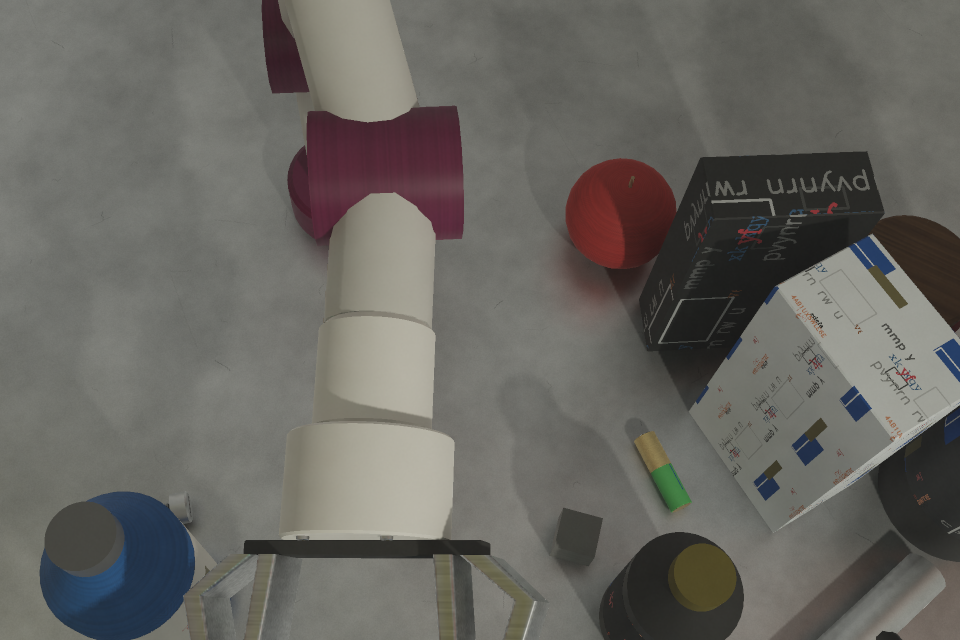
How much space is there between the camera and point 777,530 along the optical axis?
62.9 centimetres

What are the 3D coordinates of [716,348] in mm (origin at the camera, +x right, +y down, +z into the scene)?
(158, 19, 680)

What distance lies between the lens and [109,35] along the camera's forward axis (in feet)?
2.511

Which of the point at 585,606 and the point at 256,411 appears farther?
the point at 256,411

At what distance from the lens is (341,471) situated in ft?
1.237

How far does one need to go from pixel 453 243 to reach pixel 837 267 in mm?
281

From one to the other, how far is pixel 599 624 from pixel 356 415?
278 millimetres

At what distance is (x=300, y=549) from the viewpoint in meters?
0.401

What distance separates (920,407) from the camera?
1.554 feet

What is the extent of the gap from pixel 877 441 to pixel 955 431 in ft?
0.331

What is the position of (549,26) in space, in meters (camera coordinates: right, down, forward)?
(0.054, -0.228, 0.791)

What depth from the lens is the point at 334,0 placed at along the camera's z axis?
0.428m

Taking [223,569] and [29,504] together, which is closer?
[223,569]

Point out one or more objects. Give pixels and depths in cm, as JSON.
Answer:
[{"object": "box", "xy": [829, 381], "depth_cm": 49.3}]

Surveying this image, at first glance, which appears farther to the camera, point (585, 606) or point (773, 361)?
point (585, 606)

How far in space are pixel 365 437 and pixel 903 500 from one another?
385 mm

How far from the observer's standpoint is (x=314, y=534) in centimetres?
37.9

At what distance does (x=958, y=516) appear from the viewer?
57.3 centimetres
